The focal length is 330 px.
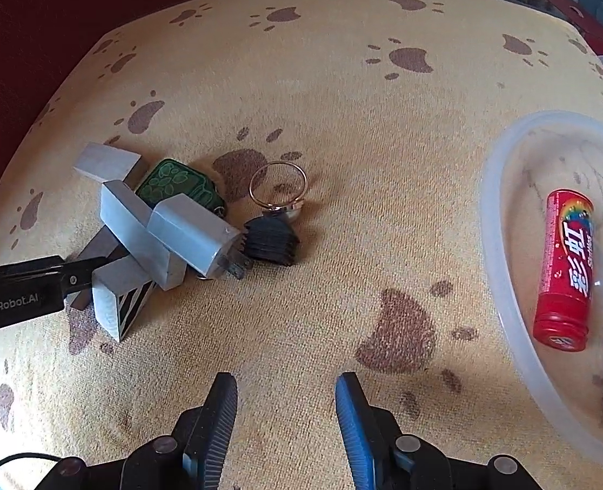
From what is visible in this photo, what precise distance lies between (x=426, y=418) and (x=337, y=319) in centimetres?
6.9

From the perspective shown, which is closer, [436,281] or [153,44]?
[436,281]

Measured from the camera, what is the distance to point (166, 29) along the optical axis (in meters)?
0.372

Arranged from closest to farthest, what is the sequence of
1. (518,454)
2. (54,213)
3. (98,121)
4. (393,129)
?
(518,454)
(393,129)
(54,213)
(98,121)

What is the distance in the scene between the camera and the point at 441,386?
146 millimetres

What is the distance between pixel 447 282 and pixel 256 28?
32.6 cm

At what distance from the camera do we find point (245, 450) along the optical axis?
147 mm

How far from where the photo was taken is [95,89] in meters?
0.341

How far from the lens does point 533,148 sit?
0.197 meters

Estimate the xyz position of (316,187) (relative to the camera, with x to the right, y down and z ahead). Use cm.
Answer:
(1.0, -3.6, 20.6)

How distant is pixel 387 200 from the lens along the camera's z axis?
194 millimetres

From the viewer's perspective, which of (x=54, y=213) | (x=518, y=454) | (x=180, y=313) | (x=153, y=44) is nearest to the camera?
(x=518, y=454)

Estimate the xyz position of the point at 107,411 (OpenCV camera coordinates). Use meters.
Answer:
(-0.125, 0.102, 0.166)

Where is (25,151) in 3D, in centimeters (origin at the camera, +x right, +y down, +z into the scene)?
(-37.5, -14.9, 33.1)

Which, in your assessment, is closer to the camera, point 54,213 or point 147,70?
point 54,213

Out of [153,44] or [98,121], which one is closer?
[98,121]

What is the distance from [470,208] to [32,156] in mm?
474

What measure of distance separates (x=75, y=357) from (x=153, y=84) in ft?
0.916

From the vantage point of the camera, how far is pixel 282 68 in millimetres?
268

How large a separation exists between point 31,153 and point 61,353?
11.97 inches

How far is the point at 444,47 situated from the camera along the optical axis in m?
0.257

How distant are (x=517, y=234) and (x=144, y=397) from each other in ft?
0.806

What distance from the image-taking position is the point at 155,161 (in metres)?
0.246
